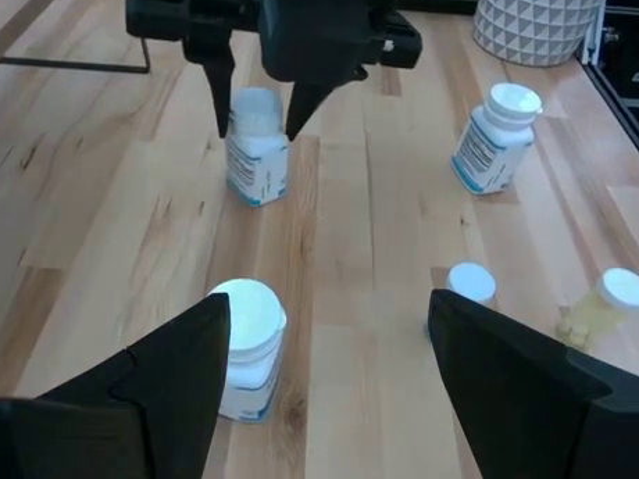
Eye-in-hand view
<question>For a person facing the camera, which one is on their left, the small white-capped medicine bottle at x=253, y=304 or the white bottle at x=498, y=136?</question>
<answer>the white bottle</answer>
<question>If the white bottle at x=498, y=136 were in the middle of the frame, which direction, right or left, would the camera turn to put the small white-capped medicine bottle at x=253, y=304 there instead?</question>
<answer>left</answer>
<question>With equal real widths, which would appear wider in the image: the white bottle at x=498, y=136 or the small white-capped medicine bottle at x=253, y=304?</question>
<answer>the small white-capped medicine bottle</answer>
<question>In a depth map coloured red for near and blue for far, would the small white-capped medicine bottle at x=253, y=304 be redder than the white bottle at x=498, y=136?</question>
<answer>yes</answer>
